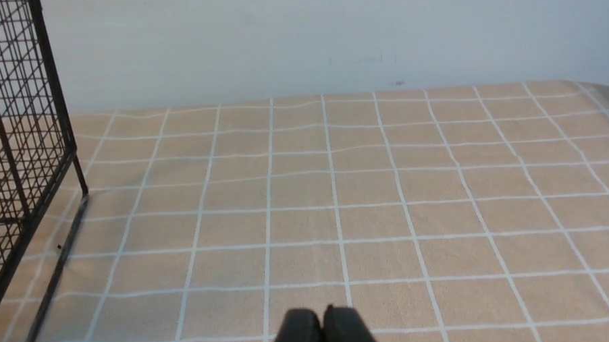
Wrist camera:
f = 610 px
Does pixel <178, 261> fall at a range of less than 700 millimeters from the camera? Yep.
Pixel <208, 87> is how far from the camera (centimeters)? 59.1 centimeters.
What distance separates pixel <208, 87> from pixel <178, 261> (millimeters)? 240 millimeters.
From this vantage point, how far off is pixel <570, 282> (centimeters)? 36.7 centimeters.
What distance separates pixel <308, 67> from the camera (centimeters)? 58.7 centimeters.
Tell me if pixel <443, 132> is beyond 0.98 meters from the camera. Nope.
